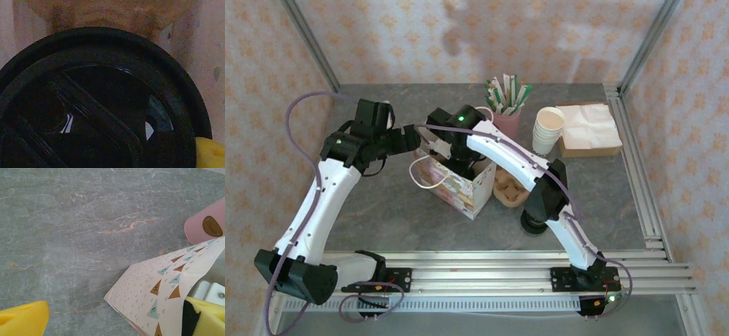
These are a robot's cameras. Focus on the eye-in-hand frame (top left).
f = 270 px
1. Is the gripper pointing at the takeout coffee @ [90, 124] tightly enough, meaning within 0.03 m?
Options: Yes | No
Yes
